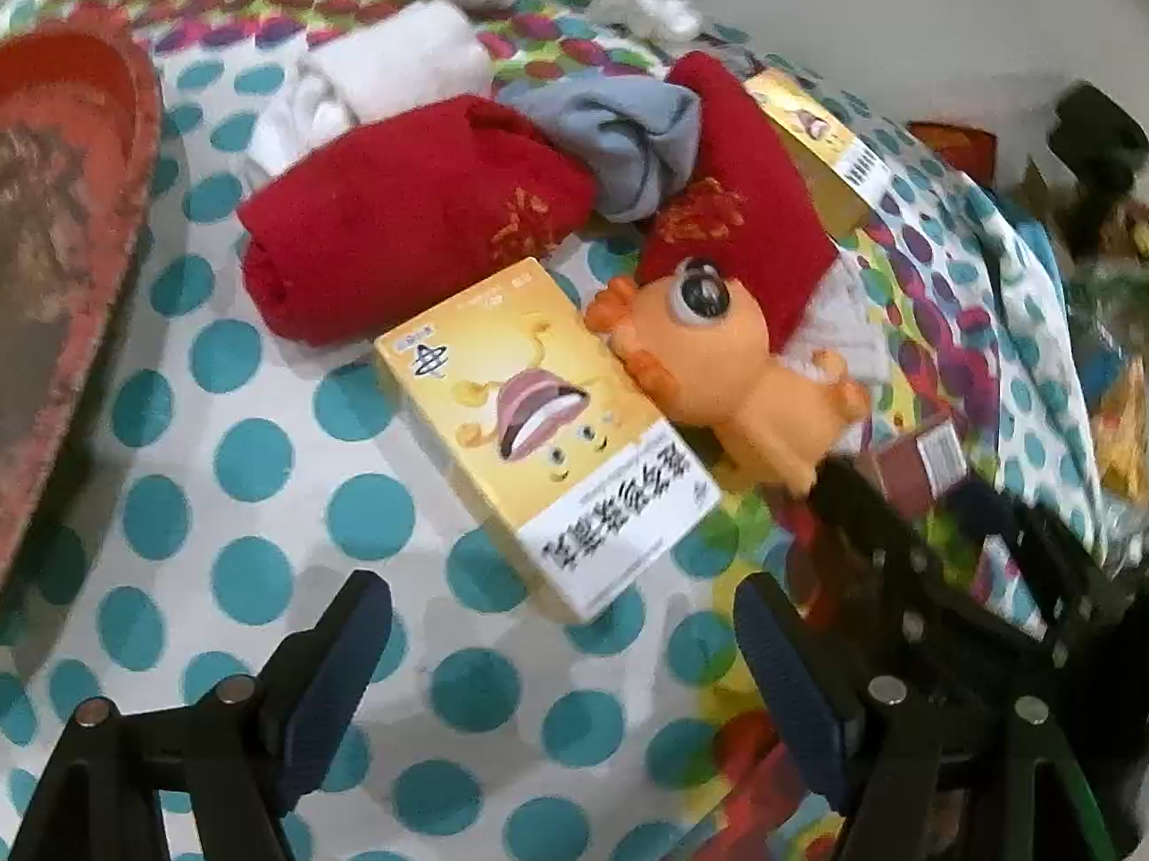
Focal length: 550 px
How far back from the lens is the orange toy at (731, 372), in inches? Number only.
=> 5.4
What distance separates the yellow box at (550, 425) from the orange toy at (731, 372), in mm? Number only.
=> 49
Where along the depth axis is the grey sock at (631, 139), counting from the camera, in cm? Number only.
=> 14.4
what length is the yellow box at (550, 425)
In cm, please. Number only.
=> 8.2
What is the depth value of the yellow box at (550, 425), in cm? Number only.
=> 13.1
